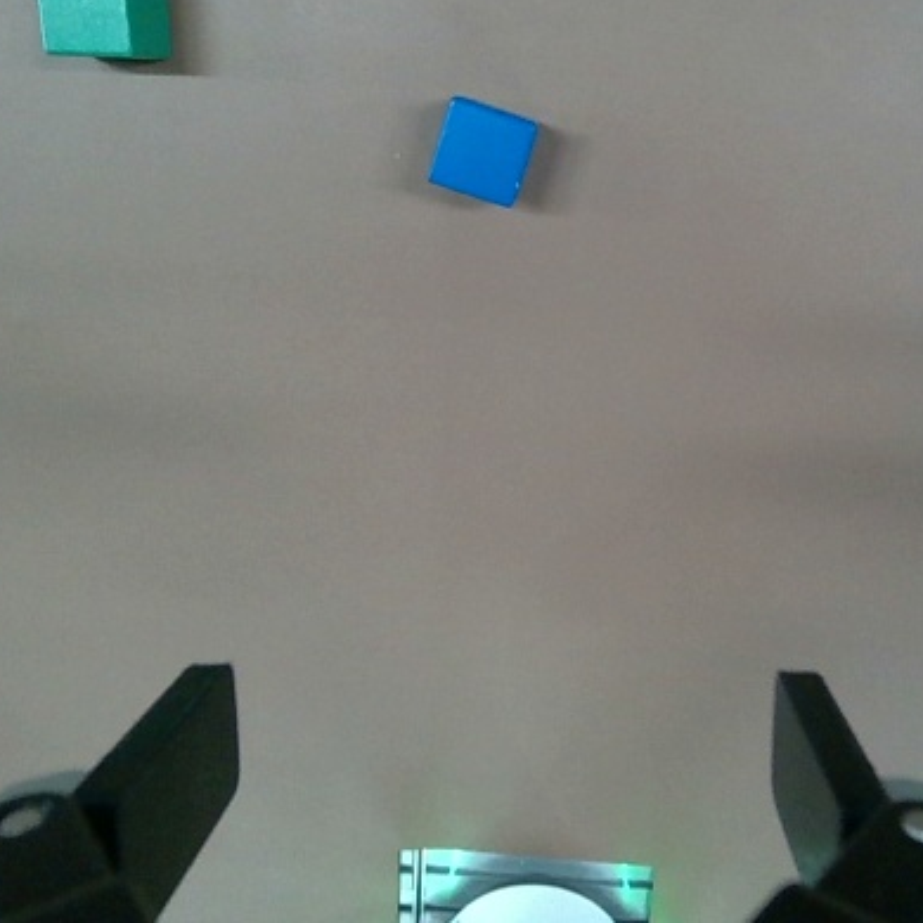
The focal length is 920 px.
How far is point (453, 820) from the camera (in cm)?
68.6
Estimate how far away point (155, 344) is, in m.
0.589
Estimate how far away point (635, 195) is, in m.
0.557
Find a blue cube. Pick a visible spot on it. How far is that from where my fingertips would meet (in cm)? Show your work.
Where the fingertips would meet: pixel (516, 692), depth ≈ 16.4 cm
Blue cube: pixel (483, 152), depth ≈ 50.9 cm
Forward = object depth - fingertip depth = 50.9 - 16.4 = 34.5 cm
Right of the fingertips ≈ -4.1 cm
Down from the fingertips ≈ -17.4 cm
Straight-line distance = sqrt(forward^2 + right^2 + down^2) = sqrt(34.5^2 + (-4.1)^2 + (-17.4)^2) = 38.9 cm
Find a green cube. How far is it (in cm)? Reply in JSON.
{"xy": [105, 10], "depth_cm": 48.5}
